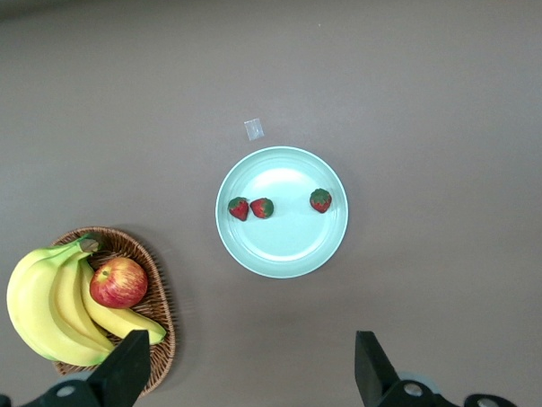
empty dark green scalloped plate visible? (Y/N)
N.

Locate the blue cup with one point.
No blue cup in view, so I can't say.

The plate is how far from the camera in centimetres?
54.0 cm.

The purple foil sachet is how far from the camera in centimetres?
I don't see any purple foil sachet in this image.

